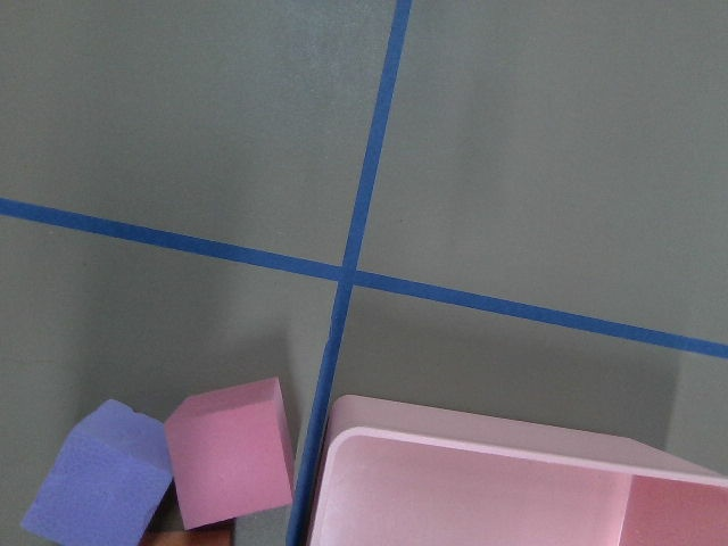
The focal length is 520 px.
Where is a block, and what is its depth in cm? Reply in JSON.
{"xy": [105, 486], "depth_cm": 28.0}
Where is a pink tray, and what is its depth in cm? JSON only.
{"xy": [415, 474], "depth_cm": 35.8}
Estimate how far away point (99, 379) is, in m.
0.335
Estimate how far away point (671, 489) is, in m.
0.344
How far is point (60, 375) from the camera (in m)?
0.332
